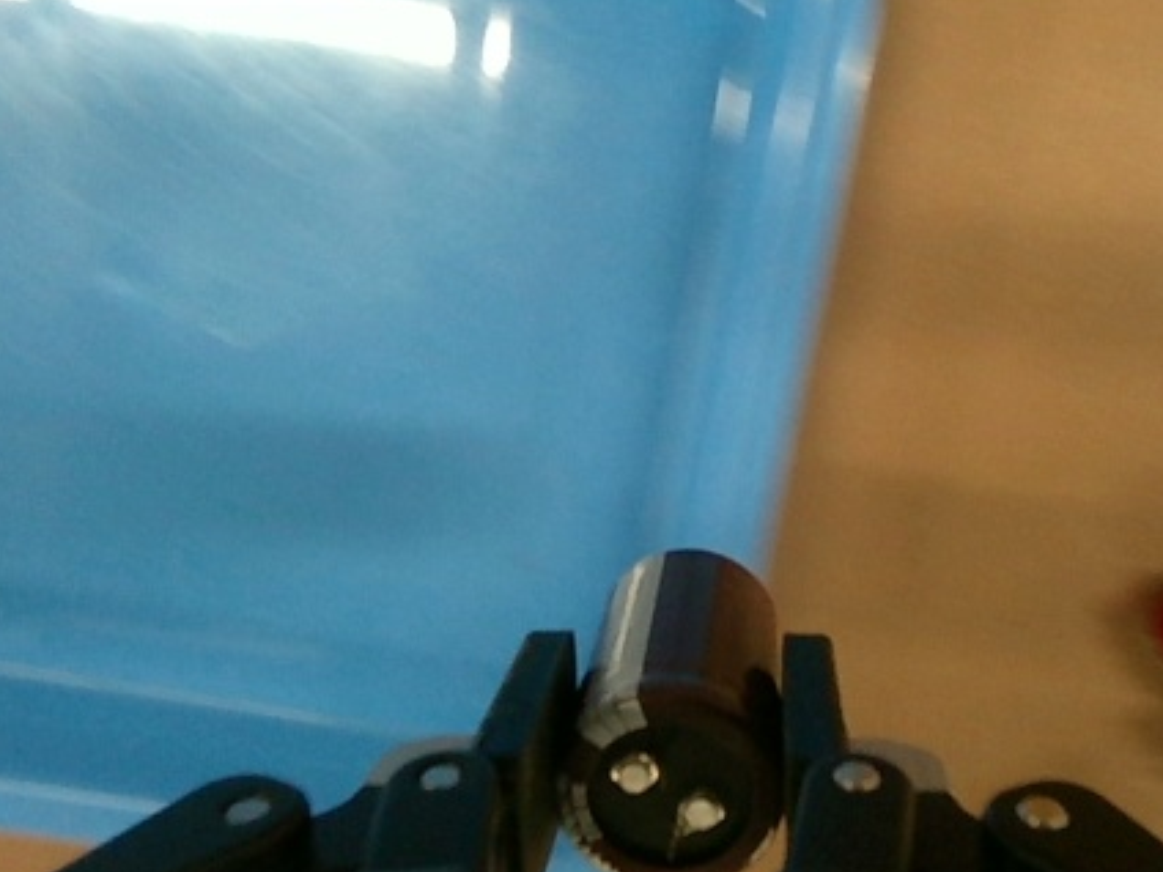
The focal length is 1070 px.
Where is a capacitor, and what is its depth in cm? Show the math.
Location: (681, 703)
Endpoints: (577, 719), (780, 719)
Apparent size = 780 − 577 = 203 px
Real size ≈ 2.6 cm
Depth = focal length × real size ÷ apparent size = 1070 × 2.6 ÷ 203 = 13.7 cm
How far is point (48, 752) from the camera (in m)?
0.26
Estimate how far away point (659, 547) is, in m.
0.28
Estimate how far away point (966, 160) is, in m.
0.27
